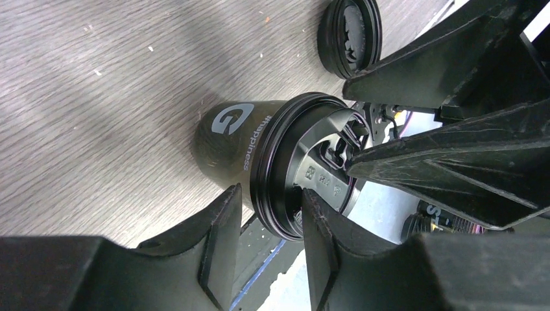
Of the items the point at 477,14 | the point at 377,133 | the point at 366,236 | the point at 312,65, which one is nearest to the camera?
the point at 366,236

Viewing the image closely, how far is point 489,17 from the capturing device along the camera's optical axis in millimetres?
132

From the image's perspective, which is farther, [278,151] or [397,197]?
[397,197]

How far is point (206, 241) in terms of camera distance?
3.00 inches

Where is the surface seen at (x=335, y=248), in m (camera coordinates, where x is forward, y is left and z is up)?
(0.068, -0.015, -0.022)

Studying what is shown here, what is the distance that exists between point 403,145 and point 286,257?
25.0cm

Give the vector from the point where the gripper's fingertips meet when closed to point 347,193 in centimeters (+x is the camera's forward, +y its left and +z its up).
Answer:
(2.7, -4.8, -0.5)

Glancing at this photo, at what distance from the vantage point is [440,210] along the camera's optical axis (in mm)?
696

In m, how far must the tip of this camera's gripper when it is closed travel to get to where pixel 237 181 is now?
0.021

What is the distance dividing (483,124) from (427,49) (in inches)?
2.30

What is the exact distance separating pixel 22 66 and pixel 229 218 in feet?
0.414

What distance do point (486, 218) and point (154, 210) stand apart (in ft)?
0.660

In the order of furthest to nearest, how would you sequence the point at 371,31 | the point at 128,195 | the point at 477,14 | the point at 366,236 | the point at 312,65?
the point at 371,31
the point at 312,65
the point at 128,195
the point at 477,14
the point at 366,236

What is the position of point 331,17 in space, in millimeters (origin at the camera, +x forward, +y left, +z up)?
(268, -54, 134)

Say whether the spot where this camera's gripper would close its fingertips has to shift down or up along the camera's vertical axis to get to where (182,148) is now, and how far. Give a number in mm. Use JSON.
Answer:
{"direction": "up", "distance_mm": 25}

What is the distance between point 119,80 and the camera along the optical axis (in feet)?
0.540

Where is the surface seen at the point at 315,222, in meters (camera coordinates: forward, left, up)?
(0.093, -0.014, -0.022)

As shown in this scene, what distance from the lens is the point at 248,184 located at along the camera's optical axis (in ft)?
0.485

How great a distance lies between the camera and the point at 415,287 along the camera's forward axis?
0.035 meters

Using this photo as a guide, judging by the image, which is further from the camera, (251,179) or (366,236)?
(251,179)

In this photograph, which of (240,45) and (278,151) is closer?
(278,151)

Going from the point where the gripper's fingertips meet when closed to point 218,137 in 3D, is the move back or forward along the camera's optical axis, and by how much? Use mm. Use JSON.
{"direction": "forward", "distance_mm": 29}

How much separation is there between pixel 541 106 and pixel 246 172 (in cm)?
12.3

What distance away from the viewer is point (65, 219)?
0.160 metres

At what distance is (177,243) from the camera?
0.233ft

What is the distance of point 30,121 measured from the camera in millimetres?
139

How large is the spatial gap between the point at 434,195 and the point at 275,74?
17.0 cm
